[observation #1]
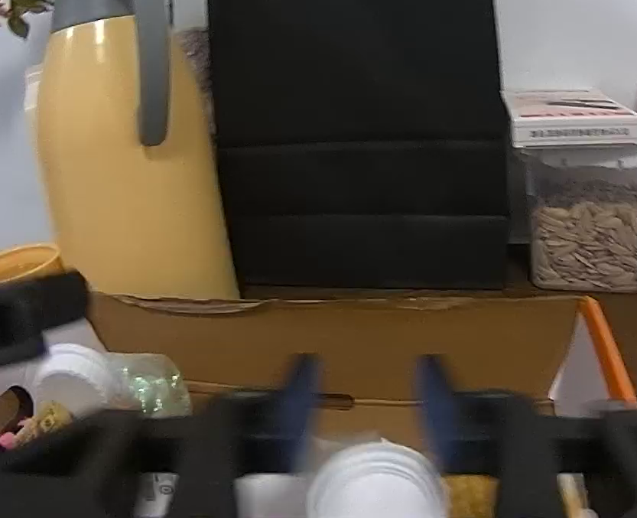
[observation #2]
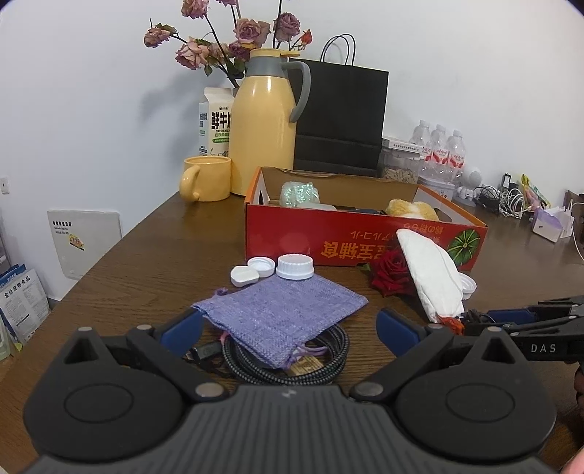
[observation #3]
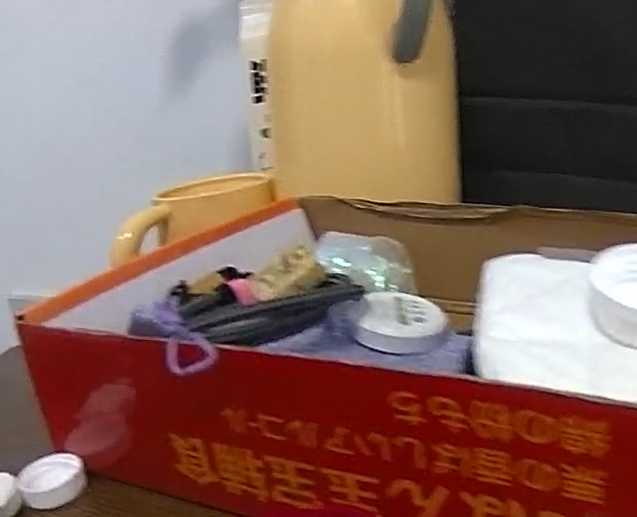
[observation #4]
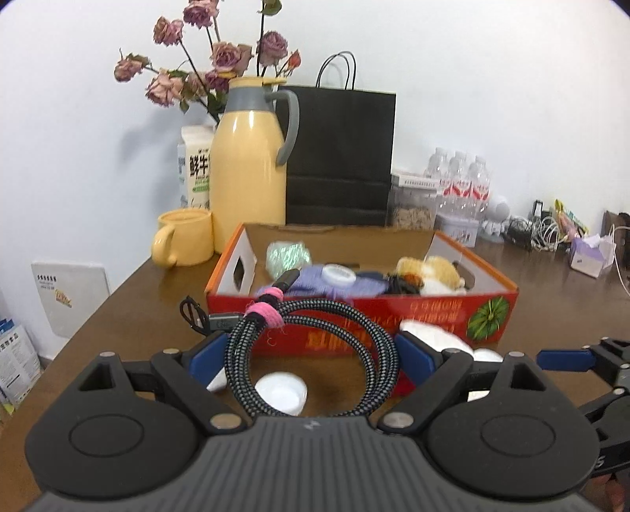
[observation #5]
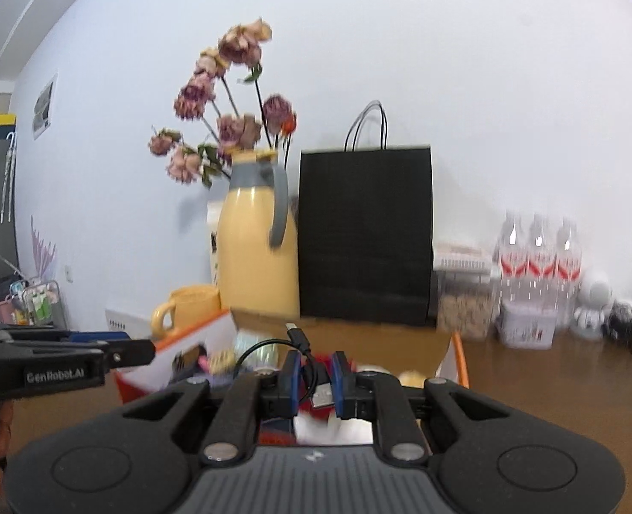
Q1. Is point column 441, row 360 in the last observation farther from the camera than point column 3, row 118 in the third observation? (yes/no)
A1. no

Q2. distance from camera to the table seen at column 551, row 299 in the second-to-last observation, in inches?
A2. 15.9 inches

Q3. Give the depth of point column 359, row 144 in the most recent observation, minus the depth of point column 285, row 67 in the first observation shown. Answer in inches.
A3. 7.3 inches

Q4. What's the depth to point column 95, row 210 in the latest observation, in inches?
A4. 42.3 inches

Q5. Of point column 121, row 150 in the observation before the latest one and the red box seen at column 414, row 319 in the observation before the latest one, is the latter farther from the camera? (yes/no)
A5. no

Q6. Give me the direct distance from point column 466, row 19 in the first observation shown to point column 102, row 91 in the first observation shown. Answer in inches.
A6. 10.6 inches

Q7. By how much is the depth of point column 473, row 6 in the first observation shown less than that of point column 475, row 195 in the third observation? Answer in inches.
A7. 8.0 inches

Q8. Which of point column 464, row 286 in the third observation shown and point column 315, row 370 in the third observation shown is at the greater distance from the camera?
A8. point column 464, row 286 in the third observation shown

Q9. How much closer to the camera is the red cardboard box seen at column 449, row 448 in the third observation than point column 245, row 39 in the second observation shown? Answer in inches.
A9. 10.6 inches

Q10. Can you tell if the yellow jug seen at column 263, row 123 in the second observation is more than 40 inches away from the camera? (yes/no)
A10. no

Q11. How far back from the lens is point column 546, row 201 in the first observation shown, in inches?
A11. 16.5 inches

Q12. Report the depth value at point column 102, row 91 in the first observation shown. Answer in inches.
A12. 14.2 inches

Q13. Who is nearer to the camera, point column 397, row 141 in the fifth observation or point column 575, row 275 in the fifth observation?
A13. point column 575, row 275 in the fifth observation

